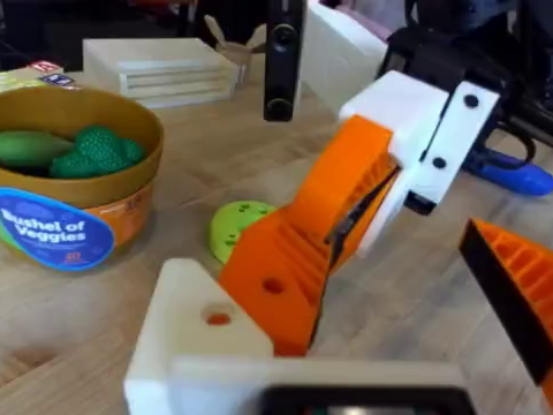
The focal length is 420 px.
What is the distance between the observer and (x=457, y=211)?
555 millimetres

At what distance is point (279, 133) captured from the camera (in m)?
0.61

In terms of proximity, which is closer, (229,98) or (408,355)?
(408,355)

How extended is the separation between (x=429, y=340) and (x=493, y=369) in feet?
0.19

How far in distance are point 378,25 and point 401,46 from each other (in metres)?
0.68

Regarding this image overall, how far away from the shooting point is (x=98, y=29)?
277.4 centimetres

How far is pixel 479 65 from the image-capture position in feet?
0.69

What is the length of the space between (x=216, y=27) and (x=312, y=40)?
36.2 cm

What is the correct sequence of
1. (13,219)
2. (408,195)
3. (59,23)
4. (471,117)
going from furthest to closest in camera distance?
(59,23)
(13,219)
(408,195)
(471,117)

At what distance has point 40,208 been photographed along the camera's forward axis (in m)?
0.27

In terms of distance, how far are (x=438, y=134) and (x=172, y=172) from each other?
0.32 metres

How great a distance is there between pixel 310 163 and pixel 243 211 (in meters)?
0.18

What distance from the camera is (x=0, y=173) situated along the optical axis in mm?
261

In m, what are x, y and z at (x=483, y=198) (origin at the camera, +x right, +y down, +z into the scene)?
(0.293, -0.012, 0.599)

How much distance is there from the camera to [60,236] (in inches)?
11.61

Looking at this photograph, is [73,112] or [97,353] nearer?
[97,353]

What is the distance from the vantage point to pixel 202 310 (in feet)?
0.33

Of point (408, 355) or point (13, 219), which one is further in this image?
point (408, 355)

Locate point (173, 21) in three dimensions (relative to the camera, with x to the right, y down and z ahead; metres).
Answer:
(-0.792, -1.428, 3.225)

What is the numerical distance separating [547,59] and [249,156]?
35.0 cm

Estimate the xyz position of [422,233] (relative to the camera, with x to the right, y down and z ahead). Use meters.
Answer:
(0.171, 0.030, 0.494)

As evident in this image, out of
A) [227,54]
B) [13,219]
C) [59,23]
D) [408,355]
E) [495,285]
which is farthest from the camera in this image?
[59,23]

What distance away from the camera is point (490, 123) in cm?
22.4
